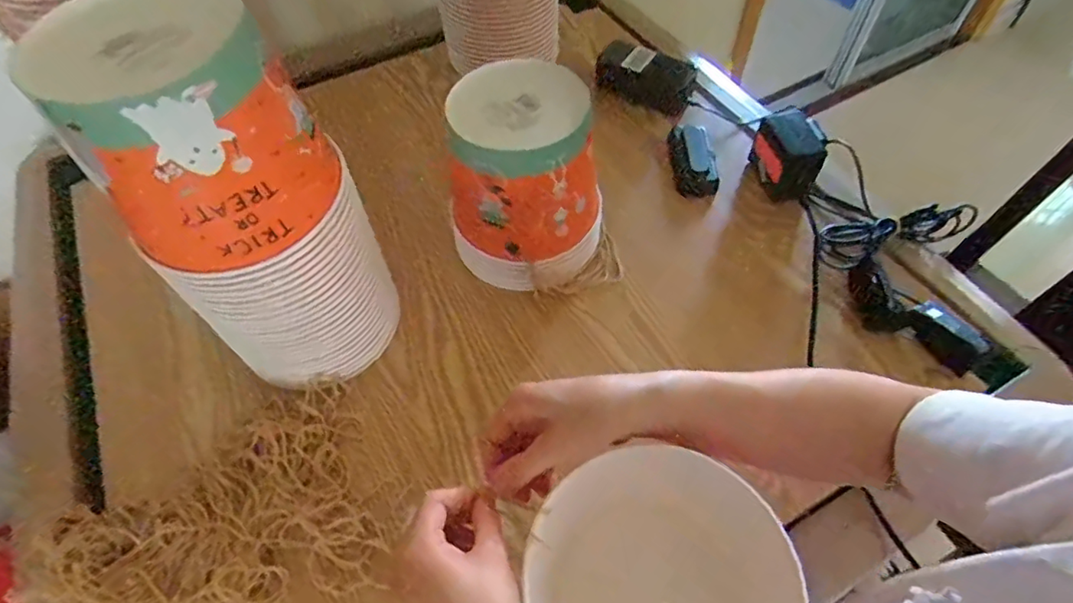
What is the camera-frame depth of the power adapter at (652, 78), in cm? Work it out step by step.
Edges: (596, 60), (691, 95)
Actual size across the view ≈ 14.0 cm
Size in pixels = √((691 - 596)² + (95 - 60)²) = 101 px
Focal length ≈ 560 px
Depth = focal length × actual size / size in pixels = 560 × 14.0 / 101 = 77.6 cm
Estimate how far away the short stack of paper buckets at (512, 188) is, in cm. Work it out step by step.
Edges: (517, 59), (531, 291)
Actual size across the view ≈ 23.8 cm
Size in pixels = √((531 - 517)² + (291 - 59)²) = 232 px
Depth = focal length × actual size / size in pixels = 560 × 23.8 / 232 = 57.4 cm
